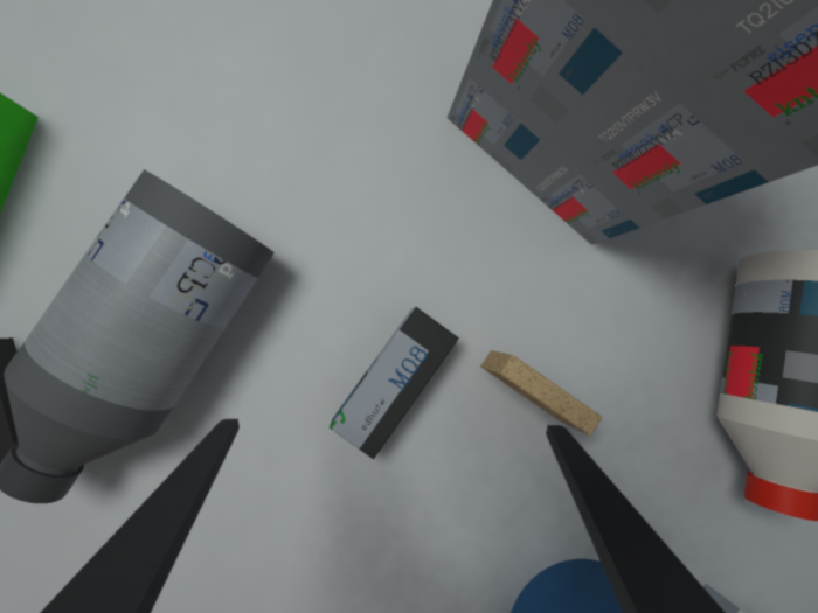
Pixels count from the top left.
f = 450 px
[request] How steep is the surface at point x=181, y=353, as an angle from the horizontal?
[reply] ~60°
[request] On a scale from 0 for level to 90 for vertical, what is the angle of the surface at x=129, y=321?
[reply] ~16°
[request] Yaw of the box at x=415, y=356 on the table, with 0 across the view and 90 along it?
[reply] ~54°
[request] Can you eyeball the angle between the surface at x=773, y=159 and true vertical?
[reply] ~0°
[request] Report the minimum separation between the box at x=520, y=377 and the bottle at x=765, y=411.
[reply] ~7.4 centimeters
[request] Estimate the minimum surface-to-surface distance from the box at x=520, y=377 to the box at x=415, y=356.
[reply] ~2.3 centimeters
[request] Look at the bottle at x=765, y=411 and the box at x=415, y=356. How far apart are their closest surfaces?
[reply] ~14.6 centimeters
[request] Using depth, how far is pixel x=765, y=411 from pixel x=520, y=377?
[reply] ~12.1 centimeters
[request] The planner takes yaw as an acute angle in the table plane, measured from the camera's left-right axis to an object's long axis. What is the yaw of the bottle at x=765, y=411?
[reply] ~79°
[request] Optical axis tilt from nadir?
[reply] ~6°
